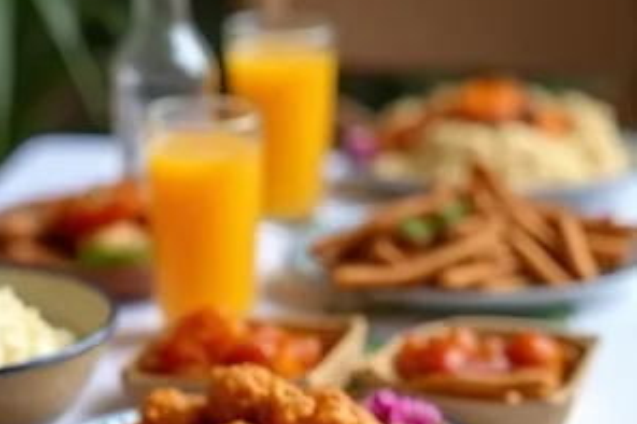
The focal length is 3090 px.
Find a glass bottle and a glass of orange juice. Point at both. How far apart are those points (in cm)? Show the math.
Glass bottle: at (158, 39), depth ≈ 207.6 cm
Glass of orange juice: at (203, 201), depth ≈ 186.9 cm
Difference in the image plane ≈ 13.6 cm
Depth difference = 207.6 - 186.9 = 20.7 cm
Total distance = sqrt(difference in the image plane^2 + depth difference^2) = sqrt(13.6^2 + 20.7^2) = 24.8 cm
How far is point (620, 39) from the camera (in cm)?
244.8
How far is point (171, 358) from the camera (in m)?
1.713
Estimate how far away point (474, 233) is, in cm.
190.5
